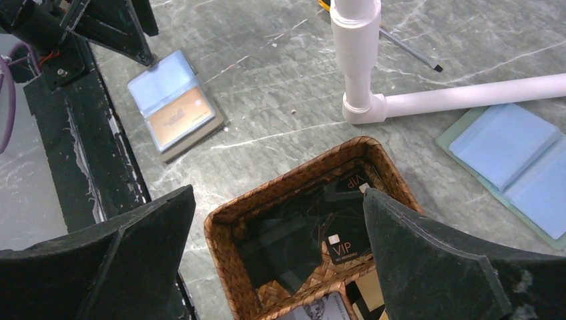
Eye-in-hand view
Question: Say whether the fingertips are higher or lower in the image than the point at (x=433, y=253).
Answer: higher

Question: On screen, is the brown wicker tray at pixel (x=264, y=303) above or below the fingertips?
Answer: below

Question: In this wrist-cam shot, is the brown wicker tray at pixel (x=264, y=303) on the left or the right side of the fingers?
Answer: left

